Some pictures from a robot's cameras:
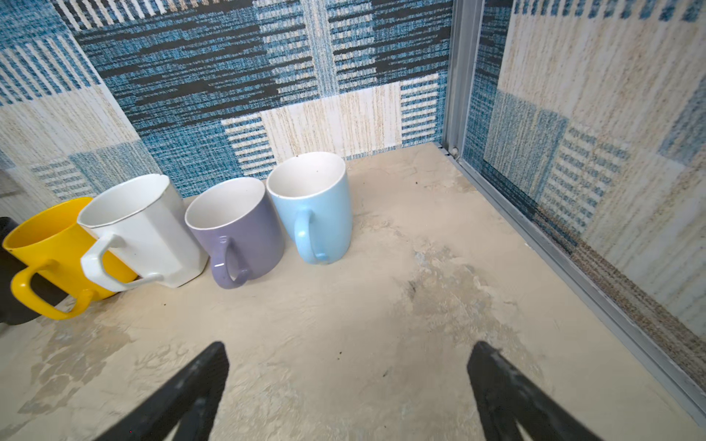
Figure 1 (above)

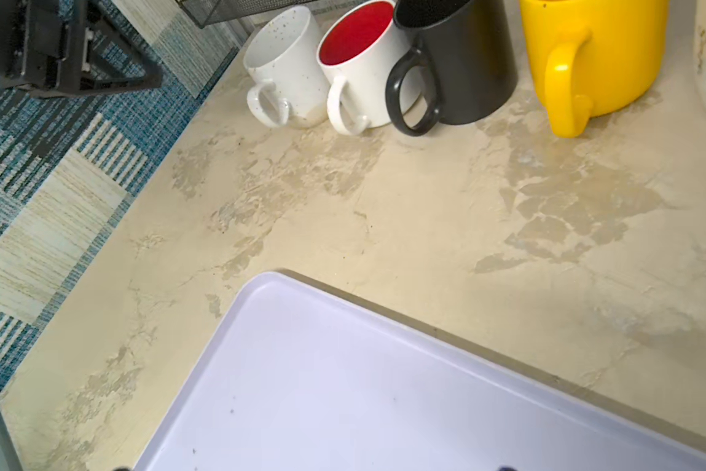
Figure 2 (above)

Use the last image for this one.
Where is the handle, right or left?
right
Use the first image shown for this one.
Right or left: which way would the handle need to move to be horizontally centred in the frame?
right
